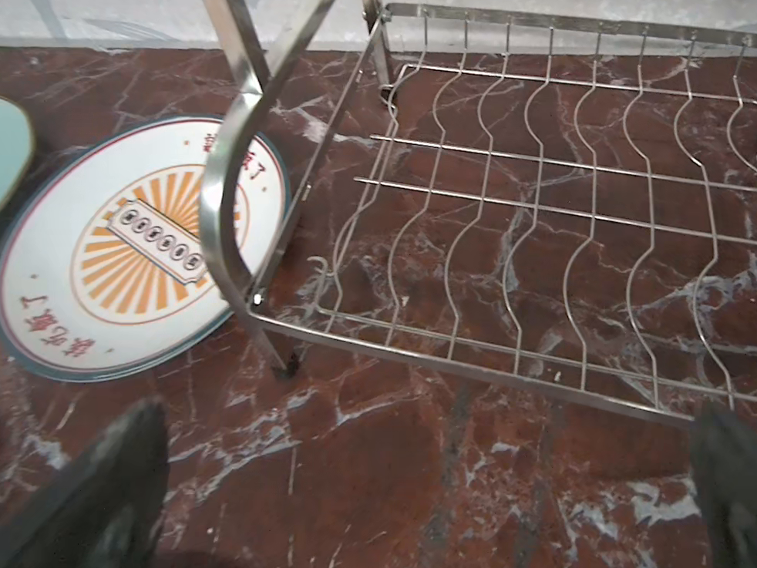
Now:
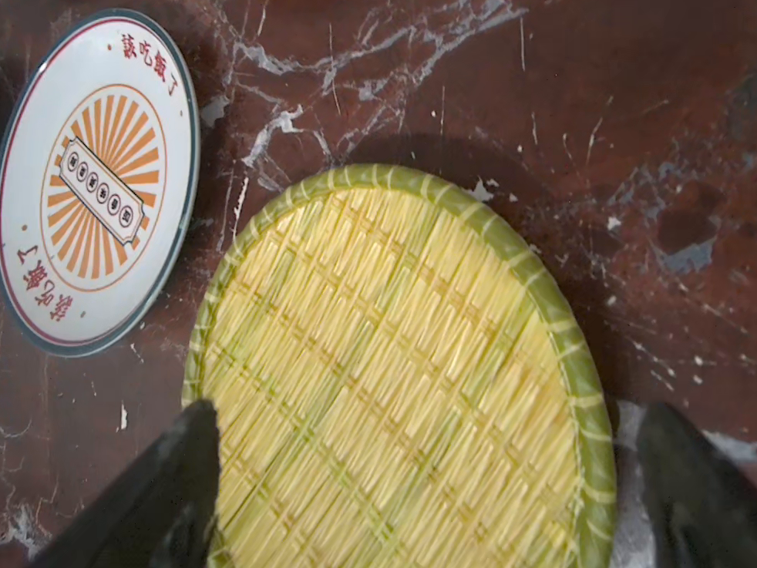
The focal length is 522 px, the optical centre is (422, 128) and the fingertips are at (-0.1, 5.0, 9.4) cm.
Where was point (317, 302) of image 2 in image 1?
out of view
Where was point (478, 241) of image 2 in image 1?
out of view
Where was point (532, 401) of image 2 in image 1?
out of view
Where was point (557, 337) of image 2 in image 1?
out of view
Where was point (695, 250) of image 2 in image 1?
out of view
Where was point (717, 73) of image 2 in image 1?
[416, 511]
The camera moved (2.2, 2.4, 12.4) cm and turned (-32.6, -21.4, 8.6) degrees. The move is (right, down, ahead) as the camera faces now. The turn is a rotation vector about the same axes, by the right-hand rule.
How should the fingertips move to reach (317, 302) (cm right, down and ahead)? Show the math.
Same point in image 1: out of view, so can't triangulate
Estimated depth ≈ 22.5 cm
Right of the camera ≈ -4.5 cm
Down from the camera ≈ 7.0 cm
Offset = (right, down, depth) - fingertips = (-4.5, 7.0, 22.5) - (-0.1, 5.0, 9.4) = (-4.4, 2.0, 13.1) cm
If I closed now, would that point be between the fingertips? no
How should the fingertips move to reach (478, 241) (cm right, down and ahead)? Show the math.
Same point in image 1: out of view, so can't triangulate
Estimated depth ≈ 18.8 cm
Right of the camera ≈ 2.0 cm
Down from the camera ≈ 3.8 cm
Offset = (right, down, depth) - fingertips = (2.0, 3.8, 18.8) - (-0.1, 5.0, 9.4) = (2.1, -1.2, 9.4) cm
If I closed now, would that point be between the fingertips? no
